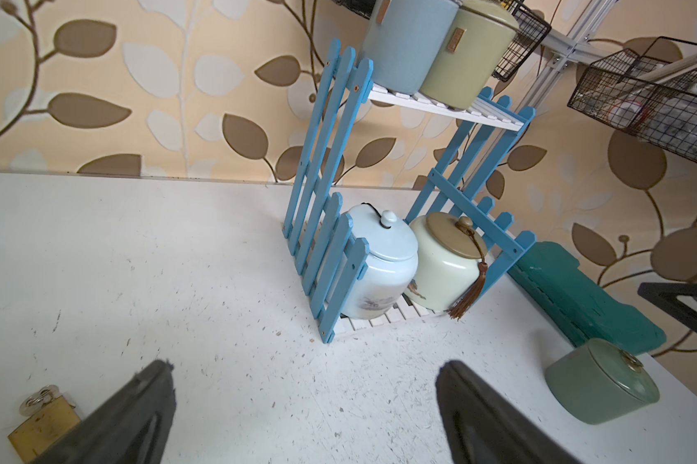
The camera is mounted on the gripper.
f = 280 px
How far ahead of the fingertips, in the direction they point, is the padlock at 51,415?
Approximately 74mm
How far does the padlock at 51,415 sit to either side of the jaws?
216mm left
